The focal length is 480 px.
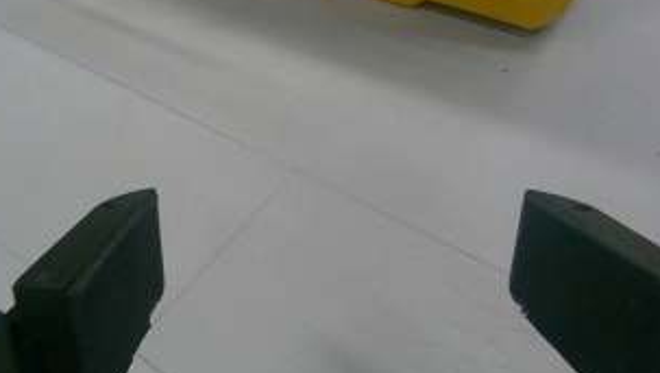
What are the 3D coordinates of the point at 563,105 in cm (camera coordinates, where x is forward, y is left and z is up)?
(22.9, -10.8, 3.7)

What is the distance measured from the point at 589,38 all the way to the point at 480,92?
0.082 metres

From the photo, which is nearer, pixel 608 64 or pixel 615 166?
pixel 615 166

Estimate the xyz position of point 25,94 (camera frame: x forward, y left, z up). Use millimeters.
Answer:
(229, 155, 47)

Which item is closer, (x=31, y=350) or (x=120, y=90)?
(x=31, y=350)

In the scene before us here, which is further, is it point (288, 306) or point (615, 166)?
point (615, 166)

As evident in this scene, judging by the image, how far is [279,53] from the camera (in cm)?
25.2

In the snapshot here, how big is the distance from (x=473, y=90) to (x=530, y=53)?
0.046 metres

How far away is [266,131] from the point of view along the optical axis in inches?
8.40

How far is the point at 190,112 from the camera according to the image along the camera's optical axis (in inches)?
8.71

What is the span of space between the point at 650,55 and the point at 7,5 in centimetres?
37.3

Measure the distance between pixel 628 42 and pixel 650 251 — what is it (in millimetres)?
232

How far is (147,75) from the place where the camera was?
24.0cm

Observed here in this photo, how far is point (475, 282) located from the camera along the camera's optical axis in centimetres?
16.7

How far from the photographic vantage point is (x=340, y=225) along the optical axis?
0.593 feet

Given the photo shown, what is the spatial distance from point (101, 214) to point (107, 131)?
0.147 m

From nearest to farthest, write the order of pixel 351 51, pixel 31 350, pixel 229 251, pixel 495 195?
pixel 31 350 < pixel 229 251 < pixel 495 195 < pixel 351 51

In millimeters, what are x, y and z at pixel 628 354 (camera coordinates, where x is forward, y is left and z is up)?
(74, -45, -25)

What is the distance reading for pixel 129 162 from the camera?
0.200 m

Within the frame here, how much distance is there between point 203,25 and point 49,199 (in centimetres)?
13.7

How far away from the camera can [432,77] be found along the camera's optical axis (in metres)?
0.240

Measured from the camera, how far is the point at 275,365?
0.146m

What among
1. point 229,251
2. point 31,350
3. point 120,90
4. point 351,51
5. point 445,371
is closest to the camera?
point 31,350
